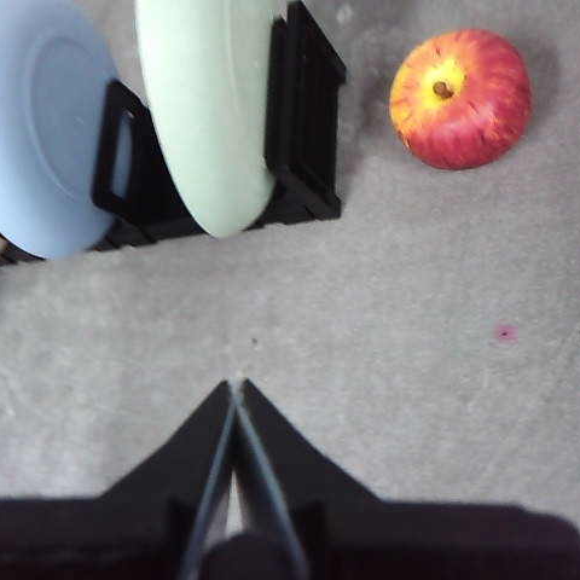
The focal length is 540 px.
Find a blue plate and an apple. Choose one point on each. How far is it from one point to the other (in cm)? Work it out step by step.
Blue plate: at (28, 69), depth ≈ 34.2 cm
Apple: at (460, 97), depth ≈ 28.4 cm
Offset across the image ≈ 24.9 cm
Depth offset = 34.2 - 28.4 = 5.8 cm
Total distance = √(offset across the image² + depth offset²) = √(24.9² + 5.8²) = 25.6 cm
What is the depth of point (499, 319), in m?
0.305
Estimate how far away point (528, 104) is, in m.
0.287
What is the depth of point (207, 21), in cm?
24.4
